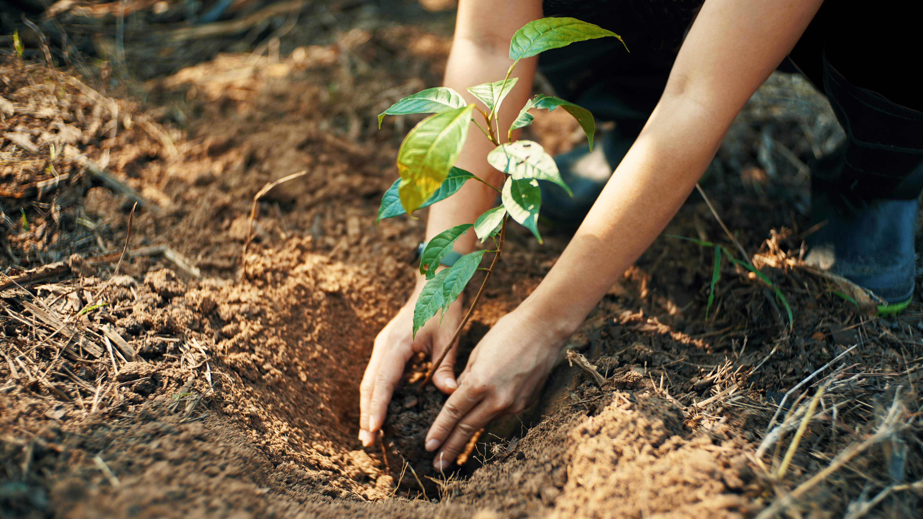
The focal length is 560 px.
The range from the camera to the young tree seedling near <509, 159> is 46.3 cm.
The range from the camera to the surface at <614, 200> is 56.9 cm.
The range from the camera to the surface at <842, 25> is 66.6 cm.
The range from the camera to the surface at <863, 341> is 64.1 cm.
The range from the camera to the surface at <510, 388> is 60.7 cm.
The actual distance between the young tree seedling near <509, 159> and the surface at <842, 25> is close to 49.6 cm.
